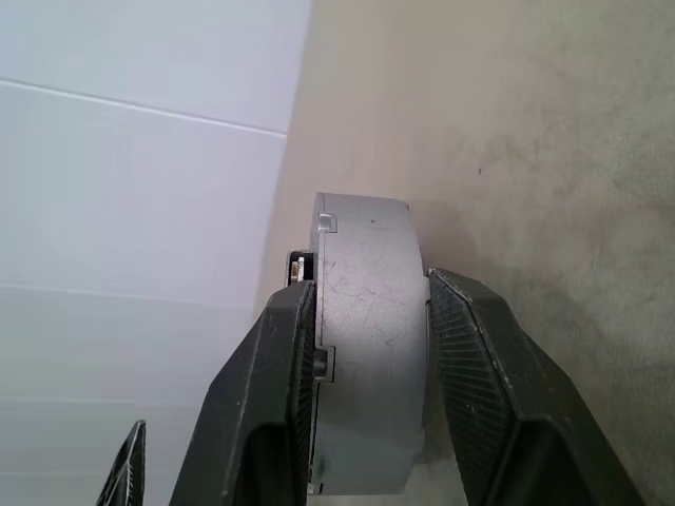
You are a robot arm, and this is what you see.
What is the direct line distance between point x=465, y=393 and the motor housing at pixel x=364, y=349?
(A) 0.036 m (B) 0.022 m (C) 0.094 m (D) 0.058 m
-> B
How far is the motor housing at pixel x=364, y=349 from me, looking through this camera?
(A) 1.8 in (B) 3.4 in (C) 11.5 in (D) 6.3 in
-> B
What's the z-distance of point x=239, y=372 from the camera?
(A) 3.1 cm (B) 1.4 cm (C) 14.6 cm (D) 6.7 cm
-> D
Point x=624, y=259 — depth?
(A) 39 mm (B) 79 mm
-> B
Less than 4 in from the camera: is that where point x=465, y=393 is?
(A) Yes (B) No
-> A
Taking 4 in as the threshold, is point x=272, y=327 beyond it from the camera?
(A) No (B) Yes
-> A
